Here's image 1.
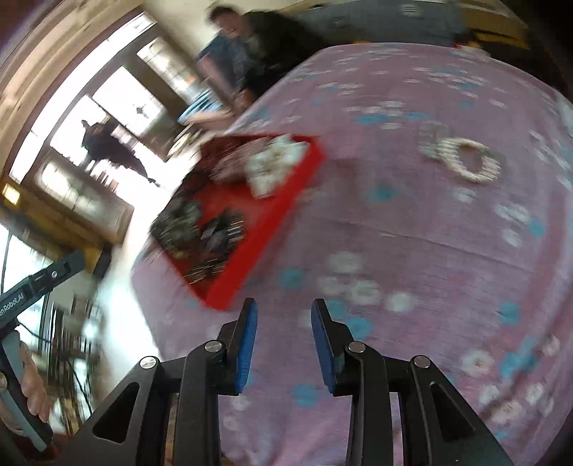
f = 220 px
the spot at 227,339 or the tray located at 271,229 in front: the spot at 227,339
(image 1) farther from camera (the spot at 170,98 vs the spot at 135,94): the spot at 170,98
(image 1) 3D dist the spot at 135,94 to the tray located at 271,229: 3638 mm
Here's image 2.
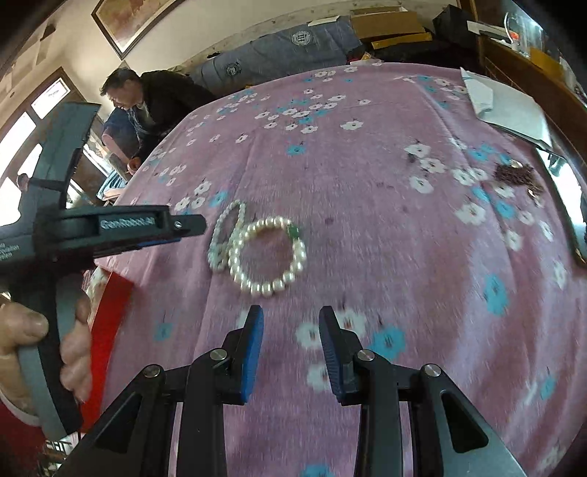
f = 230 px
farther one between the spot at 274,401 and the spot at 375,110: the spot at 375,110
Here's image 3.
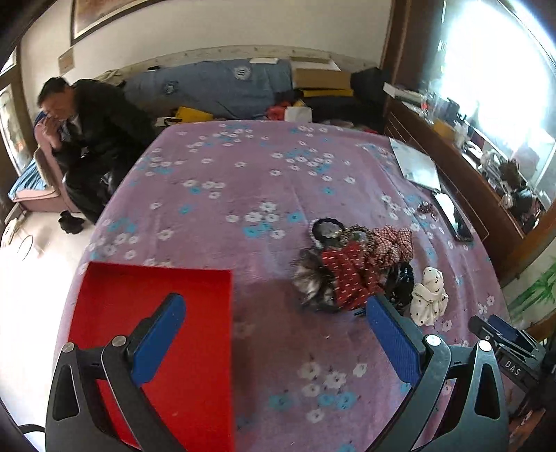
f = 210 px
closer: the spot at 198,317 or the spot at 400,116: the spot at 198,317
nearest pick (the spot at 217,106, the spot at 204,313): the spot at 204,313
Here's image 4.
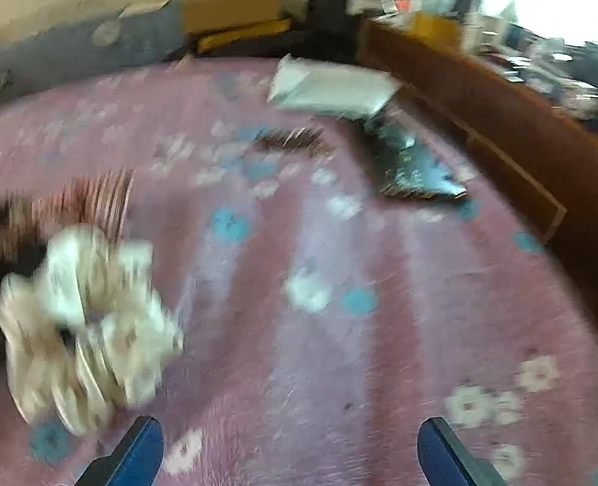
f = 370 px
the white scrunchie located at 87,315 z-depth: 135 mm
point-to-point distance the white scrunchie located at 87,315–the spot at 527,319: 239 mm
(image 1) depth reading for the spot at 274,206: 235 mm
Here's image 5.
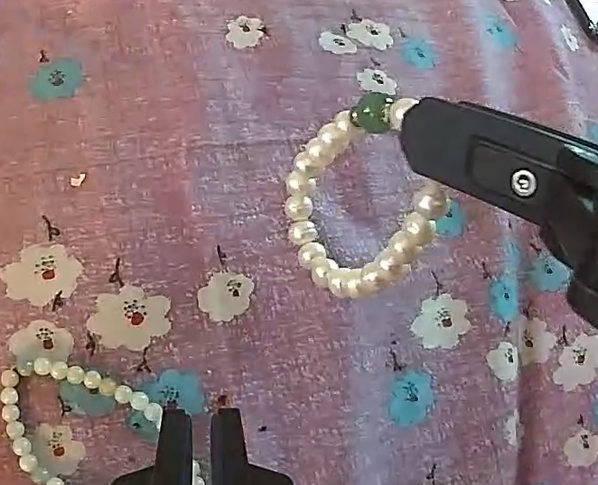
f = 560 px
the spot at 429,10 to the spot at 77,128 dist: 220 mm
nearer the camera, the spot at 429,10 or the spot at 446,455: the spot at 446,455
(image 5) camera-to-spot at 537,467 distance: 212 mm
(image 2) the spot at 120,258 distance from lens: 276 mm
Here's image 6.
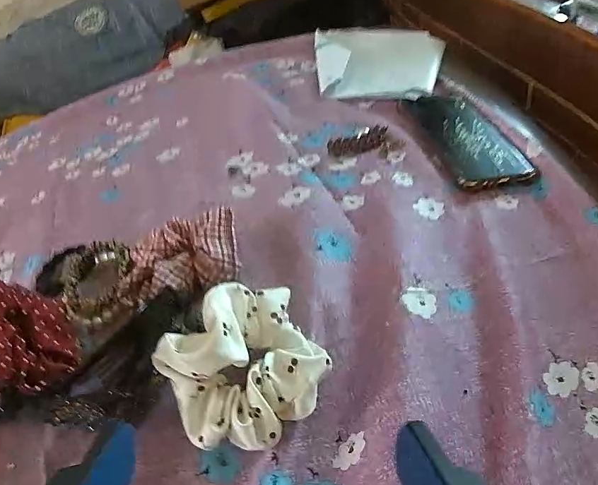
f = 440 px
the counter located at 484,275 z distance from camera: 271 mm
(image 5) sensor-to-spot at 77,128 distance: 202 mm
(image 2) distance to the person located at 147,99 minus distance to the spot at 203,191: 565 mm
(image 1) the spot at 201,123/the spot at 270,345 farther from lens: the spot at 201,123
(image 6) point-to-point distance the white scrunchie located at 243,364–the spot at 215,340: 20 mm
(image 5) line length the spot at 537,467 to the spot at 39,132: 248 mm
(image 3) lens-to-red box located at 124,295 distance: 239 mm
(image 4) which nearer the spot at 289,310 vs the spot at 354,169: the spot at 289,310
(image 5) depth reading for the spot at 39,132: 195 mm
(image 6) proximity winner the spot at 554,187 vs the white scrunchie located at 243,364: the white scrunchie located at 243,364
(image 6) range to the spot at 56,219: 400 mm
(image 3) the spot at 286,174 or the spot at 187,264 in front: the spot at 187,264
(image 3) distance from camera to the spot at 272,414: 175 mm
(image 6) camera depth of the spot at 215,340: 196 mm
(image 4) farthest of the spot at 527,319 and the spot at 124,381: the spot at 527,319
